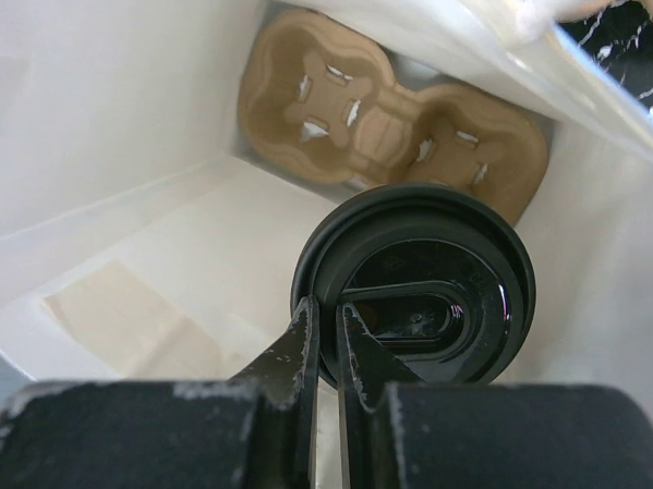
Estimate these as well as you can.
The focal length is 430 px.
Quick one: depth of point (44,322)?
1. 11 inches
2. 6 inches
2
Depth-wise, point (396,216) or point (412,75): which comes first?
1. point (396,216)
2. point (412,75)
1
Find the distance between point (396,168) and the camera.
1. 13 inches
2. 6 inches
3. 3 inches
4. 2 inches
1
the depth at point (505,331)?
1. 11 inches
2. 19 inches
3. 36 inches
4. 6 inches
4
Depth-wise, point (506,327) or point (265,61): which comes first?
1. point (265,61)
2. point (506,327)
2
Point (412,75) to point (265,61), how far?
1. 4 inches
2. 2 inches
1
